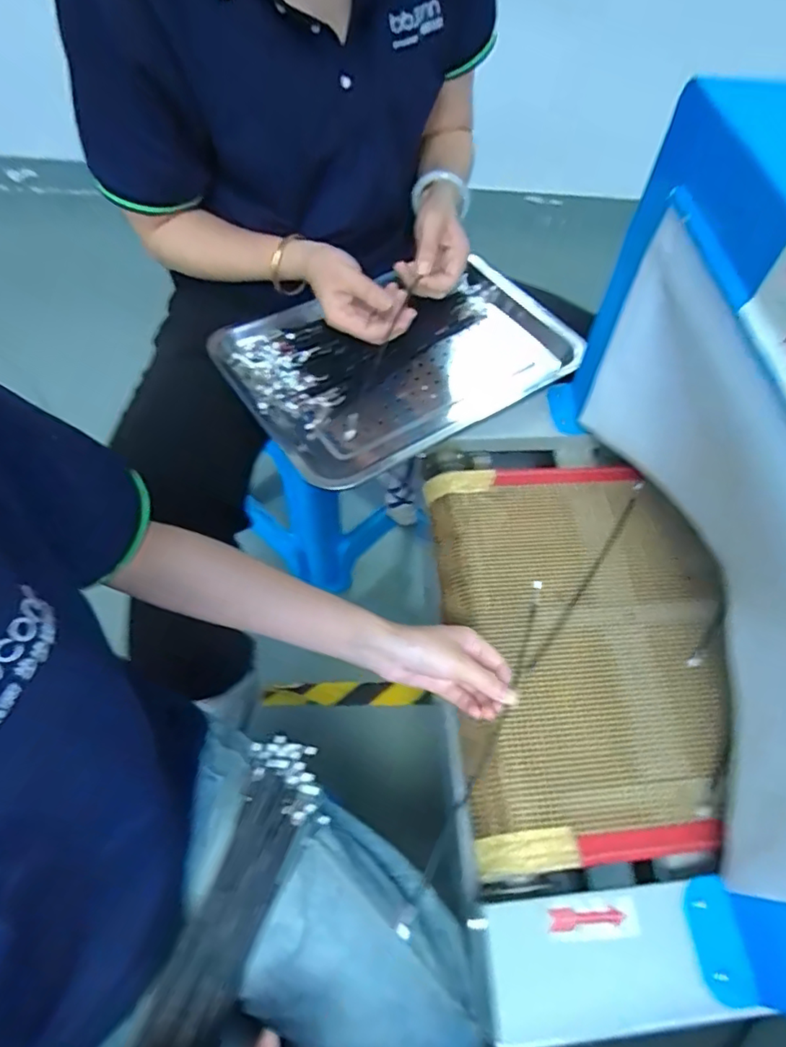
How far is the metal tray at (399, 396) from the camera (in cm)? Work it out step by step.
Edges: (263, 432), (575, 332)
True size ~ 40.3 cm
Size in pixels = sqrt((575 - 263)**2 + (432 - 332)**2) = 328 px
Focal length ~ 580 px
Depth = focal length * true size / size in pixels = 580 * 40.3 / 328 = 71.3 cm
